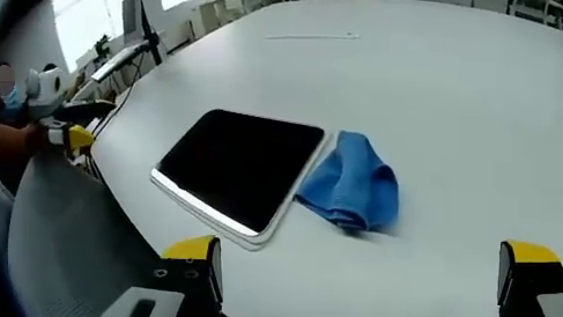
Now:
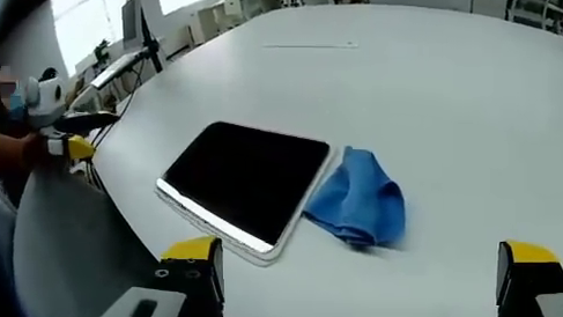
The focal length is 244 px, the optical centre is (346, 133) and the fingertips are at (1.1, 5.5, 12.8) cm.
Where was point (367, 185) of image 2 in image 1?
[360, 168]
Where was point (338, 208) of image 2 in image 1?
[330, 192]
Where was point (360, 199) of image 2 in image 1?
[352, 182]
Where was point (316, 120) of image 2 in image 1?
[314, 108]
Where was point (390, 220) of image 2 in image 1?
[382, 204]
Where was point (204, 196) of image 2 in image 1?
[197, 184]
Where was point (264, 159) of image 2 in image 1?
[258, 144]
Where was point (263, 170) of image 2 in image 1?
[257, 156]
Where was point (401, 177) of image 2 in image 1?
[396, 165]
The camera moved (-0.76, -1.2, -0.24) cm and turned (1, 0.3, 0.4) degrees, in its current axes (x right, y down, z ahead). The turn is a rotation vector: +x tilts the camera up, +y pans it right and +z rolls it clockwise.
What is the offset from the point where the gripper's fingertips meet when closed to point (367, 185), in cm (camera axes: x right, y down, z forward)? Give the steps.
In image 1: (360, 168)
Lens distortion: small
Without the rotation = (360, 168) rotated by (-1, -0.3, -0.4) degrees = (359, 172)
Parallax in y = 172 - 185 = -13 px
Pixels from centre = 172 - 133 = 39 px
Depth = (focal length × move down - pixels from centre × move ahead) / parallax = (244 × (-1.2) - 39 × (-0.24)) / (-13) = (-292.8 - (-9.36)) / (-13) = -283.44 / (-13) = 21.8 cm
Right of the camera = (x - centre x) × depth / focal length = (367 - 346) × 21.8 / 244 = 1.9 cm
Down from the camera = (y - centre y) × depth / focal length = (185 - 133) × 21.8 / 244 = 4.6 cm
Offset = (right, down, depth) - fingertips = (1.9, 4.6, 21.8) - (1.1, 5.5, 12.8) = (0.8, -0.9, 9.0) cm
Between the fingers? no
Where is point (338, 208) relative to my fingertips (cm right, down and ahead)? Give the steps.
In image 1: (330, 192)
Lens distortion: too large to triangulate
Depth ≈ 23.2 cm
Right of the camera ≈ -0.9 cm
Down from the camera ≈ 7.4 cm
Offset = (right, down, depth) - fingertips = (-0.9, 7.4, 23.2) - (1.1, 5.5, 12.8) = (-2.0, 1.9, 10.4) cm
Between the fingers? no
